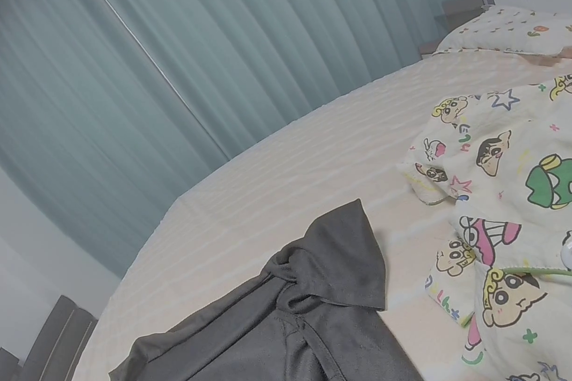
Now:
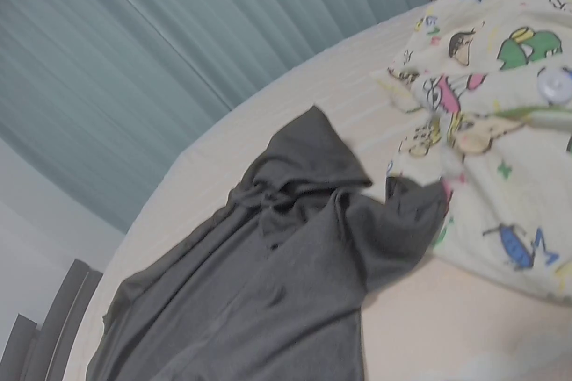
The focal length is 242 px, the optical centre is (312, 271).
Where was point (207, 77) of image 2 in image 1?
[206, 124]
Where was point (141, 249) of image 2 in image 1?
[143, 307]
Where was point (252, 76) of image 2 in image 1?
[250, 126]
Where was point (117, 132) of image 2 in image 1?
[113, 171]
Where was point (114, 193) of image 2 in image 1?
[106, 231]
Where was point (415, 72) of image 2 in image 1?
[442, 172]
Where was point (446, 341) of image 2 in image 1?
out of view
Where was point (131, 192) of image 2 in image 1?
[123, 232]
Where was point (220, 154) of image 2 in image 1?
[226, 214]
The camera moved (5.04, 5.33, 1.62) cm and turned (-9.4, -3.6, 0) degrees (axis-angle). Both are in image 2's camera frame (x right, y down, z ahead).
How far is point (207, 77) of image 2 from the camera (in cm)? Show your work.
Match in image 1: (206, 124)
Lens distortion: too large to triangulate
Estimated depth ~ 110.0 cm
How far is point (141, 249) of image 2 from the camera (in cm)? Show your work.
Match in image 1: (143, 307)
Lens distortion: too large to triangulate
Estimated depth ~ 51.8 cm
